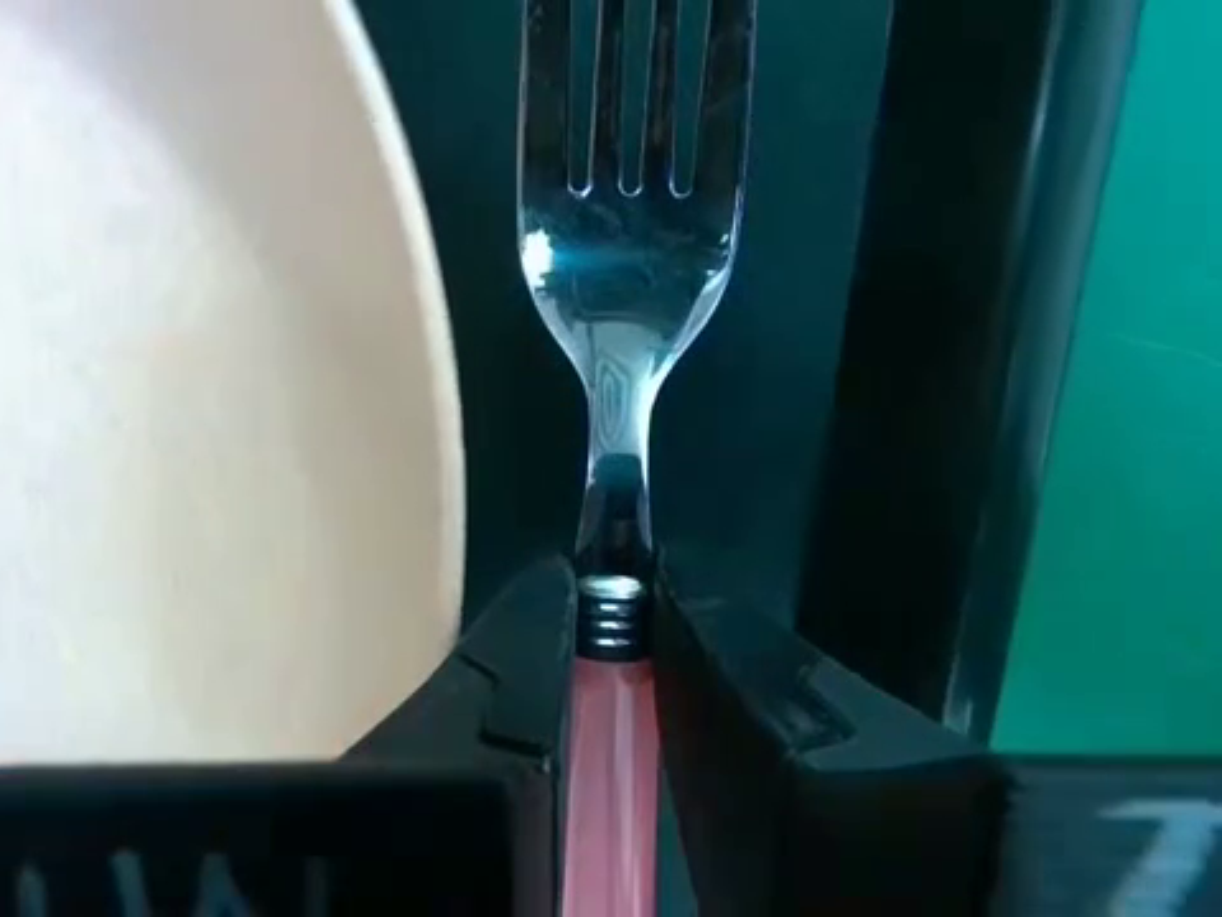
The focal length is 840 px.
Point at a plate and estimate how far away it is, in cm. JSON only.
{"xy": [105, 454], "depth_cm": 13.4}
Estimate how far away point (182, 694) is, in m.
0.140
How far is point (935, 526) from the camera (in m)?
0.106
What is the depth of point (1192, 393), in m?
0.123
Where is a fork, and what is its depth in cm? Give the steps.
Location: (632, 212)
Edges: (534, 296), (720, 300)
Apparent size = sqrt((720 - 534)^2 + (300 - 296)^2) = 186 px
Physical size: about 2.3 cm
Depth = focal length * physical size / apparent size = 840 * 2.3 / 186 = 10.4 cm
